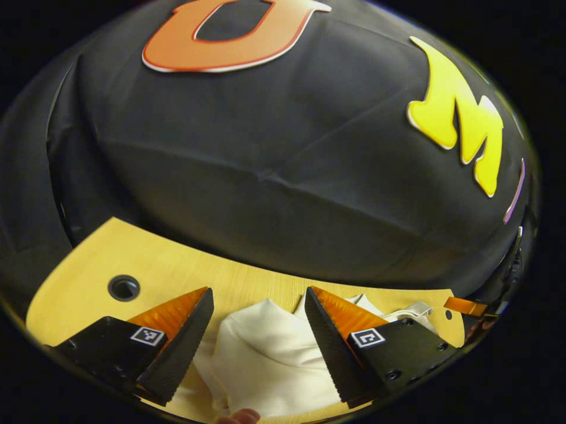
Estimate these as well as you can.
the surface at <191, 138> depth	8 in
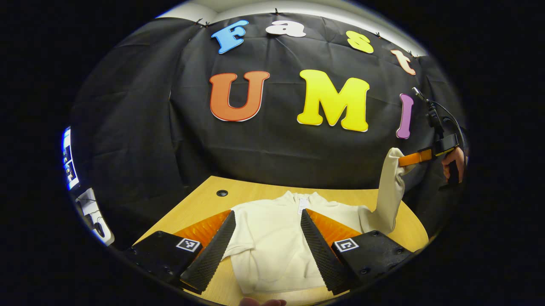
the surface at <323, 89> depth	19 in
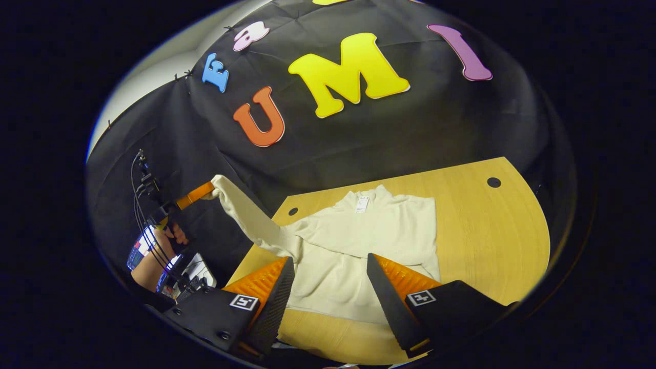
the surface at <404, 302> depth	3 in
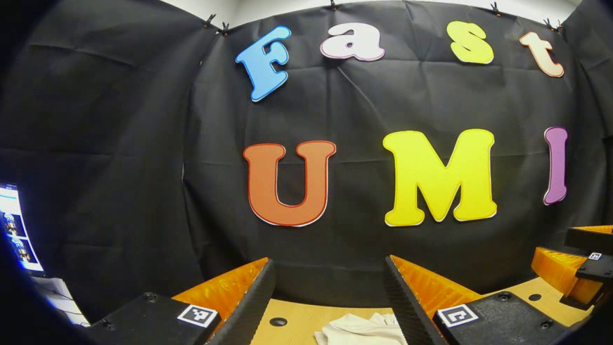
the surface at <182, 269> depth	27 in
